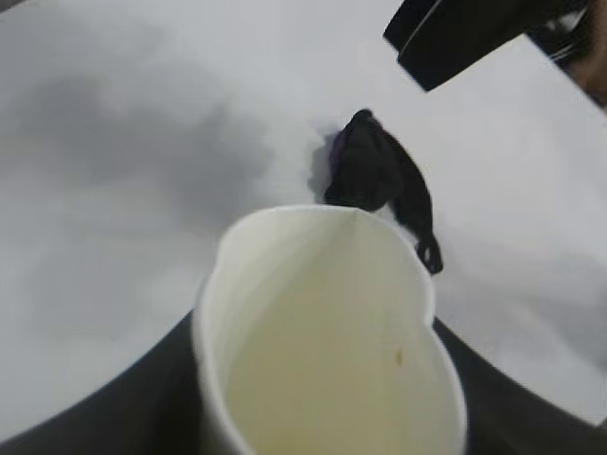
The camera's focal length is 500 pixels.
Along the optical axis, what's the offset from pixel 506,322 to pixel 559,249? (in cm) That's about 6.7 centimetres.
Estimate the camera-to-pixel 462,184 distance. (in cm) Pixel 462,184 sits about 45.4 centimetres away.
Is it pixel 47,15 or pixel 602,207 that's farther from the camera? Pixel 602,207, by depth.
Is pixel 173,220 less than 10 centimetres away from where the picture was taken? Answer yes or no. no
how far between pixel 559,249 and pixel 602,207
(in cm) roughly 10.8 centimetres
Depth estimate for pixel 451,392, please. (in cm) Around 7.9 centimetres.
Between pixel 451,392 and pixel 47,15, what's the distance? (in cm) Estimated: 35.3 centimetres.
